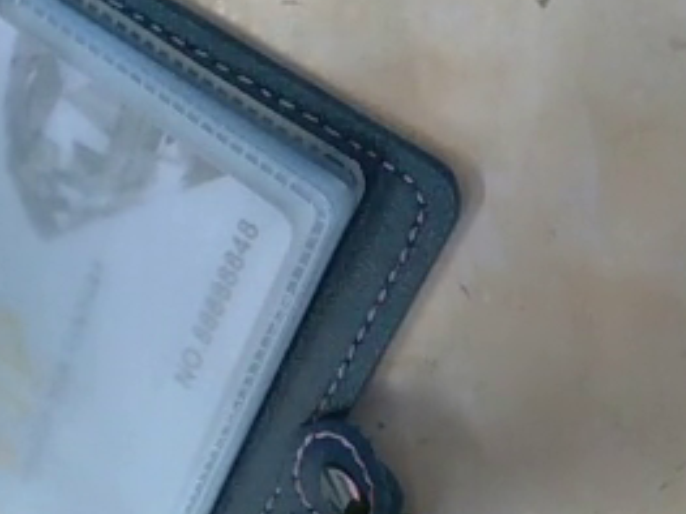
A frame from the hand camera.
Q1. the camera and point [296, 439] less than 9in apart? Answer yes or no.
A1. Yes.

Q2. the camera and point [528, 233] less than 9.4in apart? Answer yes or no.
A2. Yes.

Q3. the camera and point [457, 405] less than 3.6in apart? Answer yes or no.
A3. No.

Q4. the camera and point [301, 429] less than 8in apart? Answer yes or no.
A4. Yes.

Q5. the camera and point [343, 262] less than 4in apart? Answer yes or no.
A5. No.

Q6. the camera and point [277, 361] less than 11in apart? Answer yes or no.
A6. Yes.

